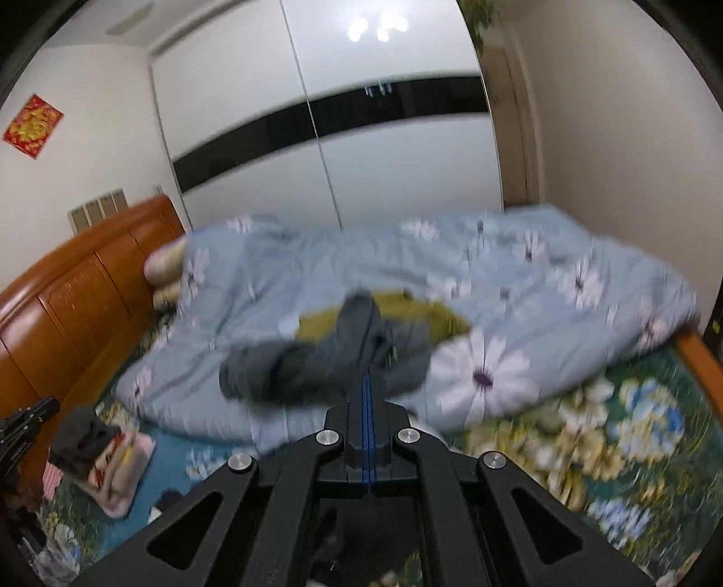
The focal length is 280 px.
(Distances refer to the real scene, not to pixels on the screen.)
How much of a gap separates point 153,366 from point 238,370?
43.6cm

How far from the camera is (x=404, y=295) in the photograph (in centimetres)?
72.4

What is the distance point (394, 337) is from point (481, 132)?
4.741 feet

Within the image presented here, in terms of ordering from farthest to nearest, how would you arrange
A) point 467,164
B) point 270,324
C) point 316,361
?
point 467,164, point 270,324, point 316,361

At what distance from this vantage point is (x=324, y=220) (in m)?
1.621

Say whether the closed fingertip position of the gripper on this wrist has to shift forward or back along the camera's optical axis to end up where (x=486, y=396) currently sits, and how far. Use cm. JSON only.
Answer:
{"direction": "forward", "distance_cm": 29.1}

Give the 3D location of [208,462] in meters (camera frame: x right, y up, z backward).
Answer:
(-0.337, -0.333, -0.479)

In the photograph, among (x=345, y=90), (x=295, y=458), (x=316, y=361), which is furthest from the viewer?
(x=345, y=90)

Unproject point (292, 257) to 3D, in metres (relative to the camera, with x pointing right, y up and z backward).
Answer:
(-0.311, 0.244, -1.224)

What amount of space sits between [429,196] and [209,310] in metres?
1.302

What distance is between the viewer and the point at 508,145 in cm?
228.9

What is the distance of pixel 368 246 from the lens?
3.779 ft

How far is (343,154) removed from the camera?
139.7cm

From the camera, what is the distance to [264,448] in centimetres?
47.2

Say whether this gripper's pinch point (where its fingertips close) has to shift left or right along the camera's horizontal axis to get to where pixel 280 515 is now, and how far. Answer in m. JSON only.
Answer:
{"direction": "left", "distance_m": 0.018}

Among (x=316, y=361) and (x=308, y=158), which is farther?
(x=308, y=158)

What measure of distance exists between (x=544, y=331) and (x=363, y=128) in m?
1.394

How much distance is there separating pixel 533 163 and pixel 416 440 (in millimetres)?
3336

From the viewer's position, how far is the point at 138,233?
1.077m

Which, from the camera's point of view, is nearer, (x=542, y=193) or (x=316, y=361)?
(x=316, y=361)

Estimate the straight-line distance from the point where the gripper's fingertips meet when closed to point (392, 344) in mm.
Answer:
380

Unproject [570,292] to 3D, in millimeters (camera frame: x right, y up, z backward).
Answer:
(515, 46, -541)

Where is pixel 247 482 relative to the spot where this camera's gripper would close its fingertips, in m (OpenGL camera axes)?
(-0.029, -0.006, 0.075)

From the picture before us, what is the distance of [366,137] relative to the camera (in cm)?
133.3

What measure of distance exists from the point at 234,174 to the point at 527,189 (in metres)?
2.954

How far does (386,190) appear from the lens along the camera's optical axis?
149.6 centimetres

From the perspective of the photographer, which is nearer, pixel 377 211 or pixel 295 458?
pixel 295 458
